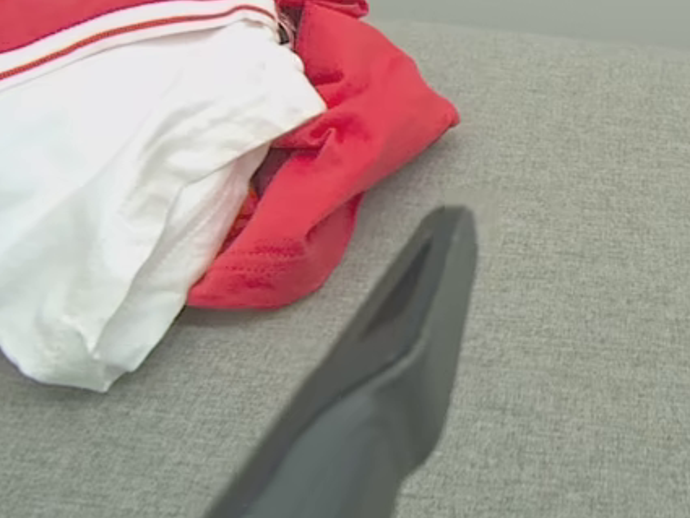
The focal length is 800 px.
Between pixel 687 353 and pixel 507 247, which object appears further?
pixel 507 247

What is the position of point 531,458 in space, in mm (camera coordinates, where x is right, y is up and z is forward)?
(51, -56, 223)

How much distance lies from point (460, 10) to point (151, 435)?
537mm

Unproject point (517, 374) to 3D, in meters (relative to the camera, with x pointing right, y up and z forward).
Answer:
(0.052, -0.036, 0.245)

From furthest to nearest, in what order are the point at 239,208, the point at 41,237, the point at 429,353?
the point at 239,208
the point at 41,237
the point at 429,353

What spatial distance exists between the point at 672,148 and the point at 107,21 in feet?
0.72

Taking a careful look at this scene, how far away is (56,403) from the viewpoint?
0.879ft

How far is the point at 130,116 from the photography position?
277 millimetres

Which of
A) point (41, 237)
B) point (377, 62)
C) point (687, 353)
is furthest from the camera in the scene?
point (377, 62)

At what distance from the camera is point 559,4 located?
65.3cm

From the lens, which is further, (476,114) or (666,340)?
(476,114)

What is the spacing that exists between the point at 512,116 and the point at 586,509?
7.66 inches

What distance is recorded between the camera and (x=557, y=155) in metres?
0.33

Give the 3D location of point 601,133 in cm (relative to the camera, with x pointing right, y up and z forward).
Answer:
(10.9, 5.5, 33.5)

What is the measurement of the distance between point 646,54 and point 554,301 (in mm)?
209

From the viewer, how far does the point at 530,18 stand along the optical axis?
0.67m

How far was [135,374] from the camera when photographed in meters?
0.27

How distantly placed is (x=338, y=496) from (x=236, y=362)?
0.20 metres

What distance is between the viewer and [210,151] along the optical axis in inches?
10.83

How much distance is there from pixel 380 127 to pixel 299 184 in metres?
0.03

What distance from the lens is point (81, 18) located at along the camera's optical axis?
0.30m

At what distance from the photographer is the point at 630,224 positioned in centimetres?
28.6
